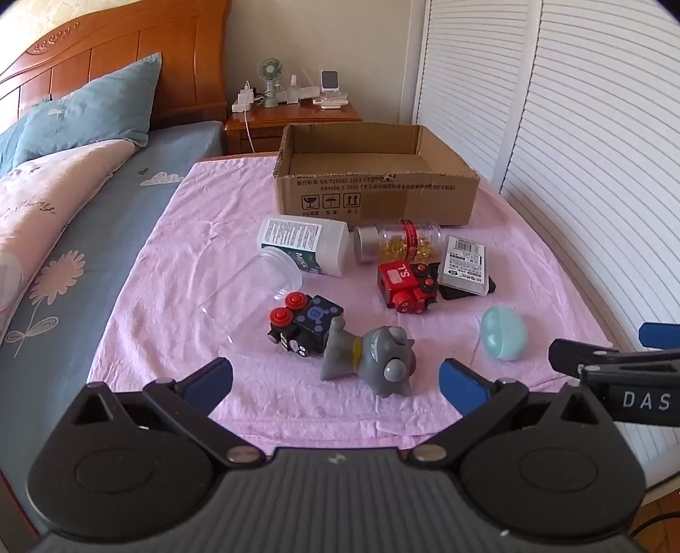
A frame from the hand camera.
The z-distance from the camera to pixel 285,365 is 10.1 in.
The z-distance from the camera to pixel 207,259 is 13.8 in.
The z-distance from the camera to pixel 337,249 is 11.1 in.
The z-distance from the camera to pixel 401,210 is 14.9 in.
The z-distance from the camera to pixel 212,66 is 36.2 in.
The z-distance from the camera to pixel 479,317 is 11.8 in.
